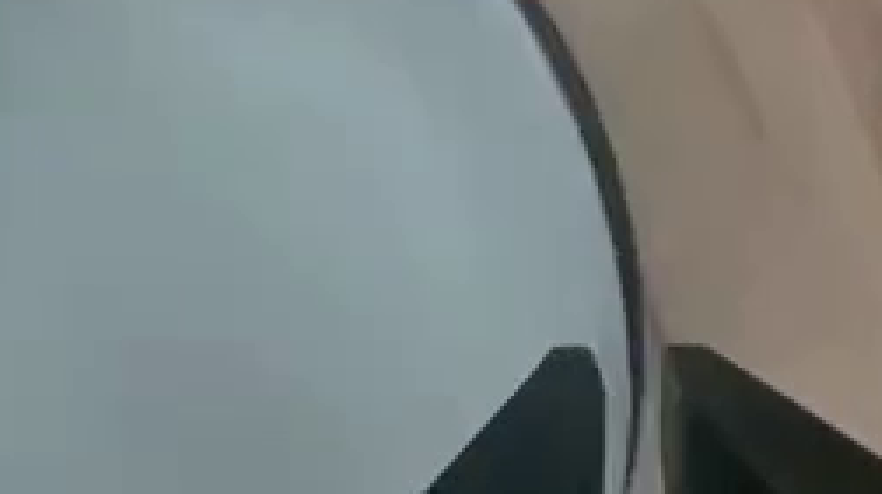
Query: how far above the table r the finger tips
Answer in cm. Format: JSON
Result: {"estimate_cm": 9.6}
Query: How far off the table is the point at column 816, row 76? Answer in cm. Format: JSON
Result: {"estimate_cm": 0.0}
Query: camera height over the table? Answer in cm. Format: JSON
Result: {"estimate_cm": 20.4}
